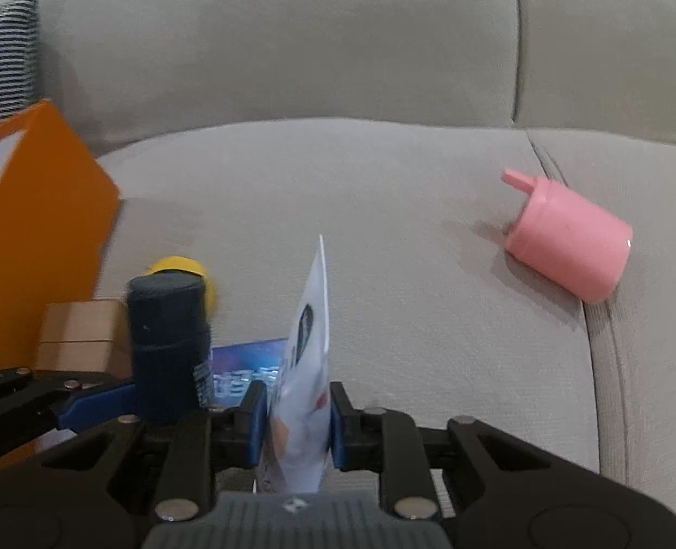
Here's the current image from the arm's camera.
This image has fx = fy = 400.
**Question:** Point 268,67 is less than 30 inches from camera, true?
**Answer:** Yes

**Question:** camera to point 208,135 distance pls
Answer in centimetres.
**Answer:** 33.9 centimetres

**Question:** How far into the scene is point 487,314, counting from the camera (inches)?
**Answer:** 8.8 inches

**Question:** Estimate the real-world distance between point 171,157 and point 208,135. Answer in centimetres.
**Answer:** 3.9 centimetres

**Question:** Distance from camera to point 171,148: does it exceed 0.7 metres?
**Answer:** No

